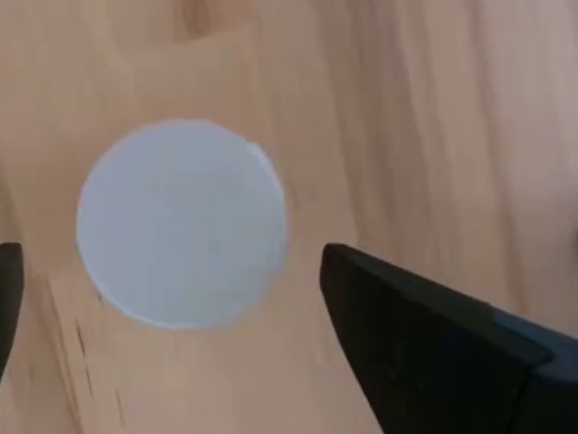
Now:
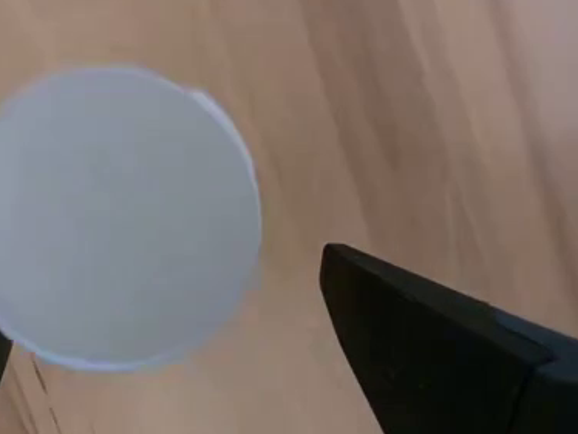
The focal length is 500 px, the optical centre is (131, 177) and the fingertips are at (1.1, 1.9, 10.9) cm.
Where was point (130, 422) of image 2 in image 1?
[149, 387]
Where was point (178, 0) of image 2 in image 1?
[232, 58]
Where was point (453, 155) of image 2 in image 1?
[436, 208]
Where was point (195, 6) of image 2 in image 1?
[246, 64]
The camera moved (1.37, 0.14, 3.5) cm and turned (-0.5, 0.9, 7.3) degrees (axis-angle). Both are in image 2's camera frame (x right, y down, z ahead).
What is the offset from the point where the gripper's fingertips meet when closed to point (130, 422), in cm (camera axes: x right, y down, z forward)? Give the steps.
Match in image 1: (149, 387)
Lens distortion: small
Corrected for the turn = (149, 387) rotated by (0.5, -0.9, -7.3) degrees = (167, 378)
Shift in y = 378 − 422 = -44 px
Pixels from centre = 378 − 177 = 201 px
Depth = (focal length × move down − pixels from centre × move ahead) ÷ shift = (500 × 0.14 − 201 × 3.5) ÷ (-44) = (70 − 703.5) ÷ (-44) = -633.5 ÷ (-44) = 14.4 cm
Right of the camera = (x − centre x) × depth ÷ focal length = (130 − 131) × 14.4 ÷ 500 = 0.0 cm
Down from the camera = (y − centre y) × depth ÷ focal length = (422 − 177) × 14.4 ÷ 500 = 7.1 cm
From the fingertips = (right, down, depth) − fingertips = (0.0, 7.1, 14.4) − (1.1, 1.9, 10.9) = (-1.1, 5.2, 3.5) cm
Between the fingers? no
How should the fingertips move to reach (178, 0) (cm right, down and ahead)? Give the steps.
Match in image 1: (232, 58)
Lens distortion: small
Corrected for the turn = (232, 58) rotated by (0.5, -0.9, -7.3) degrees = (208, 42)
Shift in y = 42 − 0 = 42 px
Pixels from centre = 42 − 177 = -135 px
Depth = (focal length × move down − pixels from centre × move ahead) ÷ shift = (500 × 0.14 − (-135) × 3.5) ÷ 42 = (70 − (-472.5)) ÷ 42 = 542.5 ÷ 42 = 12.9 cm
Right of the camera = (x − centre x) × depth ÷ focal length = (178 − 131) × 12.9 ÷ 500 = 1.2 cm
Down from the camera = (y − centre y) × depth ÷ focal length = (0 − 177) × 12.9 ÷ 500 = -4.6 cm
From the fingertips = (right, down, depth) − fingertips = (1.2, -4.6, 12.9) − (1.1, 1.9, 10.9) = (0.1, -6.5, 2.0) cm
Between the fingers? no
